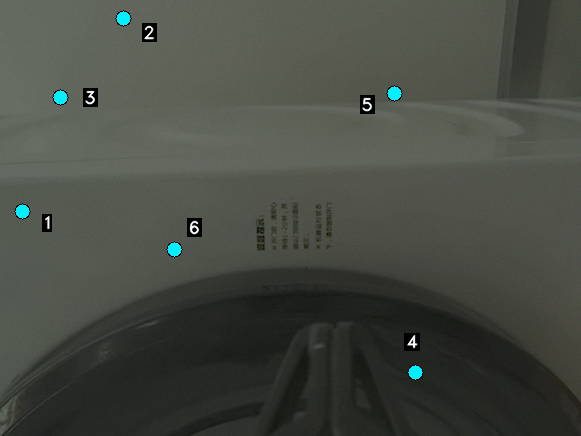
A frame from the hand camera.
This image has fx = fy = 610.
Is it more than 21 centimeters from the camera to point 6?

Yes.

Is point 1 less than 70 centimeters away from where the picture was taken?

Yes.

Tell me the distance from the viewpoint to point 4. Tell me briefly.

Estimated at 38 centimeters.

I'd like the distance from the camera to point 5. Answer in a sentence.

The camera is 98 centimeters from point 5.

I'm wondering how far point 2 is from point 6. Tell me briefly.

Somewhere around 64 centimeters.

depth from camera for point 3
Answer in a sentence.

The camera is 95 centimeters from point 3.

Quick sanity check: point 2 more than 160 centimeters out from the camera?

No.

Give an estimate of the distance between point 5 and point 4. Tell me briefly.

Around 67 centimeters, point to point.

